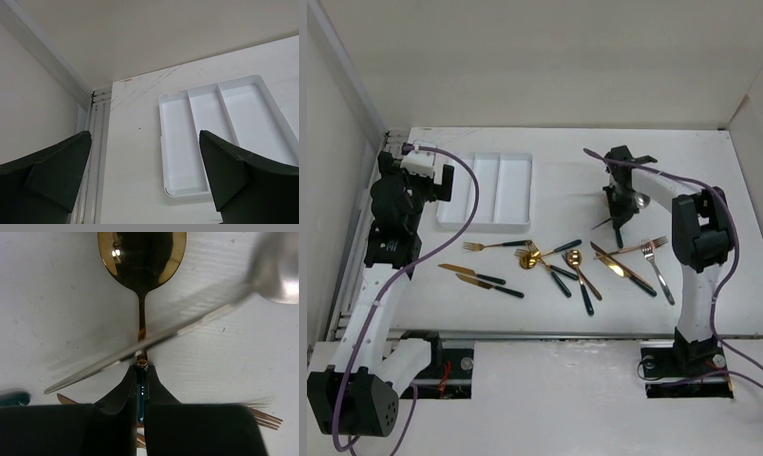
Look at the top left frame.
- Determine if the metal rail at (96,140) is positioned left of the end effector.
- Yes.
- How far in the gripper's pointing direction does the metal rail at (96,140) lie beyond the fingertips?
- Approximately 201 millimetres.
